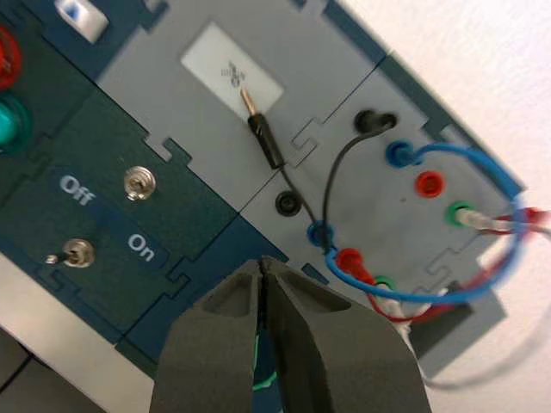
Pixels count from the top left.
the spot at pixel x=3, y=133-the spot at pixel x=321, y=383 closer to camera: The spot at pixel x=321, y=383.
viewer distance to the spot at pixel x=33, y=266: 19.4 cm.
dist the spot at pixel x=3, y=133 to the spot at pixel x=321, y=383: 19.0 cm.
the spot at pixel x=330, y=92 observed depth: 18.4 cm.
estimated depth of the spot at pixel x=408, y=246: 20.1 cm.
